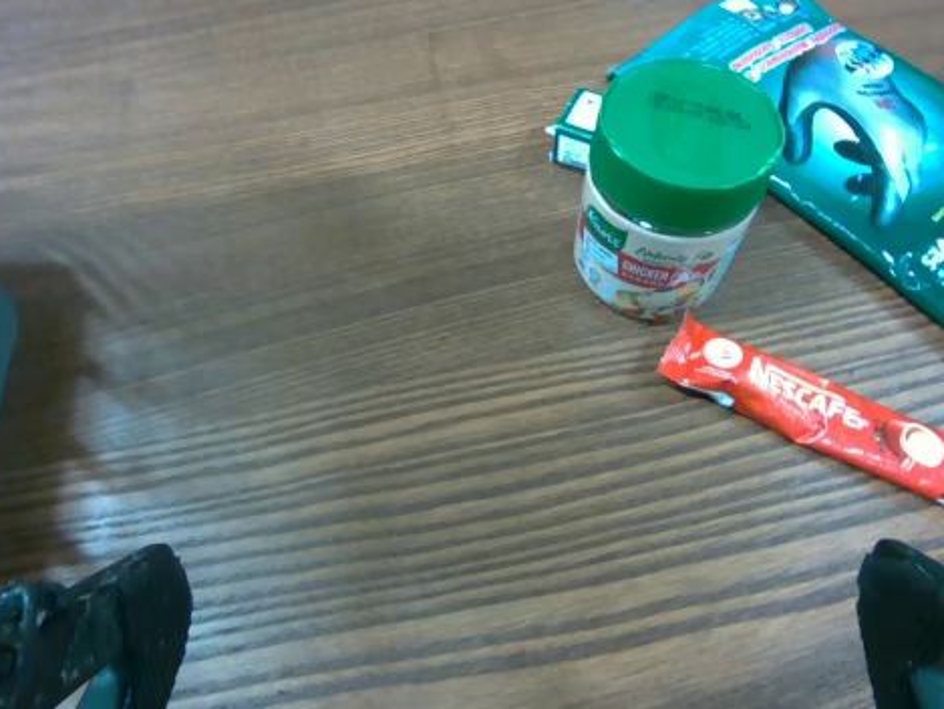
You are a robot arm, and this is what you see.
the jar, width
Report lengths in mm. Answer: 60 mm
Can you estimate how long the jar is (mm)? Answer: 101 mm
